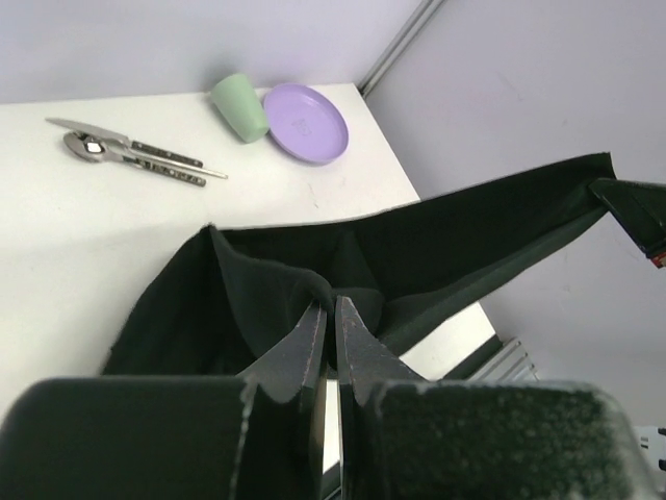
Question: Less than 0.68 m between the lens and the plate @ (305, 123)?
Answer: no

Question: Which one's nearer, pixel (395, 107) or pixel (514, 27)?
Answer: The nearer one is pixel (514, 27).

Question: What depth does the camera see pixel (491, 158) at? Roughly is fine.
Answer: It's 0.89 m away.

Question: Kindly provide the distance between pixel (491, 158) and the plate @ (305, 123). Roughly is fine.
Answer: It comes to 0.41 m.

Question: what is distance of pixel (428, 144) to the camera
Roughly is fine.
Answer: The camera is 0.99 m from pixel (428, 144).

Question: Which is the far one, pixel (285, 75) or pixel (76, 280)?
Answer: The more distant is pixel (285, 75).

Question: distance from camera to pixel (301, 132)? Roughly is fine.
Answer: Depth: 0.87 m.

